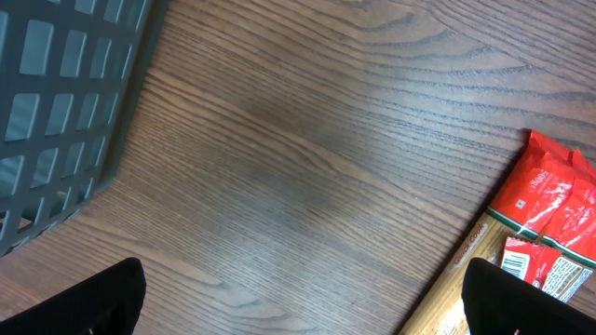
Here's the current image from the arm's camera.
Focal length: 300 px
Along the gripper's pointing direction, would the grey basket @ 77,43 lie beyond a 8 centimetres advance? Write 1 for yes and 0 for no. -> 1
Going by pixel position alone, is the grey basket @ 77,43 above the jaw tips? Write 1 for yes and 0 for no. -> 1
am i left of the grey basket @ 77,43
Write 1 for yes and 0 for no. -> 0
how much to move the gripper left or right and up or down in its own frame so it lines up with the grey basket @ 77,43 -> 12.3 centimetres to the left, then 6.2 centimetres up
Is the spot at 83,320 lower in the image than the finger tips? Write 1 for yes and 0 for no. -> 1
